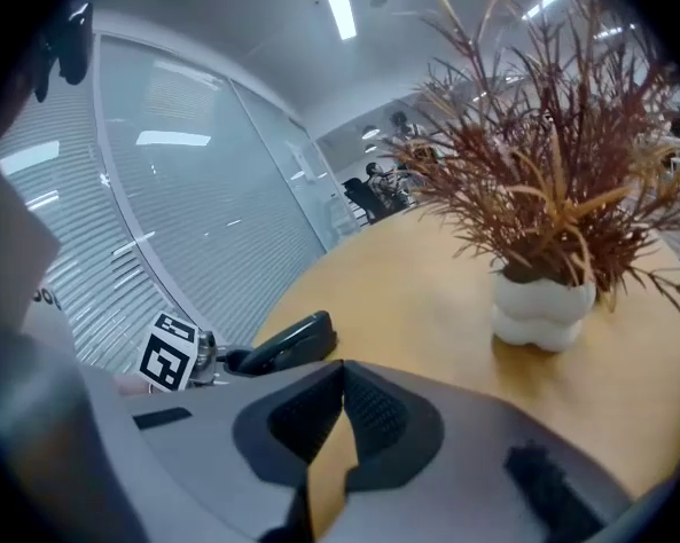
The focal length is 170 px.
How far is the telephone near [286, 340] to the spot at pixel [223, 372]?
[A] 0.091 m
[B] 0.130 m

[A] 0.091 m

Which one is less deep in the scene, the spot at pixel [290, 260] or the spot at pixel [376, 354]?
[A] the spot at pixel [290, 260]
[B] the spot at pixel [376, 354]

[B] the spot at pixel [376, 354]

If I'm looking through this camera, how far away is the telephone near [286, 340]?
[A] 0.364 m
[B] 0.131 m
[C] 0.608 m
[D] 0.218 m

[D] 0.218 m

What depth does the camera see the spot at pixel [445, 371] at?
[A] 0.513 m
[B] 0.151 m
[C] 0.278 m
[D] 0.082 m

[B] 0.151 m

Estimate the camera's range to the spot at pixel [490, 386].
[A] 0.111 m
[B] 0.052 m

[A] 0.111 m

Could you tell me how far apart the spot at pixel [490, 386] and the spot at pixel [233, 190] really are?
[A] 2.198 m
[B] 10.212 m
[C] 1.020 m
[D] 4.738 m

[C] 1.020 m

